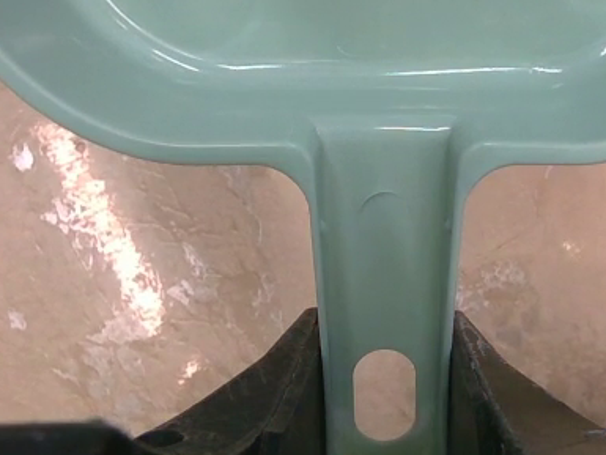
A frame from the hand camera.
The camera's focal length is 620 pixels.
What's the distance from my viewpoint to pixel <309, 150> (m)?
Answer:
Approximately 0.104 m.
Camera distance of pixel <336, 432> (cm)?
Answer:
Somewhere near 12.6 cm.
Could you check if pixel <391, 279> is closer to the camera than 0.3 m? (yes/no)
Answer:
Yes
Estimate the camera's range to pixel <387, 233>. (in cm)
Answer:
The depth is 11.1 cm.
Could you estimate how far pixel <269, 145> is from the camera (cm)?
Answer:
I'd say 10.4 cm.
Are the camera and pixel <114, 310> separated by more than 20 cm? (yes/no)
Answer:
Yes
